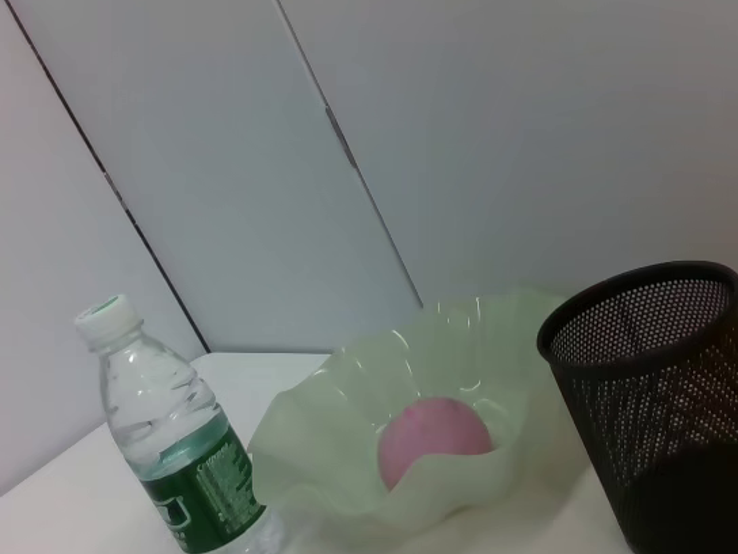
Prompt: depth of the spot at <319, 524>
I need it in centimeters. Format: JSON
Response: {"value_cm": 50}

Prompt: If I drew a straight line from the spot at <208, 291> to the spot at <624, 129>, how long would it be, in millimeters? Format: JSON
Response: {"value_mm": 540}

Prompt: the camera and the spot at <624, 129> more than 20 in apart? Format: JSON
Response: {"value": false}

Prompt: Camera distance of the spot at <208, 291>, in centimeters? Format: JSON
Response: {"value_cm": 87}

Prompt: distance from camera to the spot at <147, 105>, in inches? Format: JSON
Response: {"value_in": 30}

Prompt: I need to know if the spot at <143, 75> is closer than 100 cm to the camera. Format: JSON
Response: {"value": true}

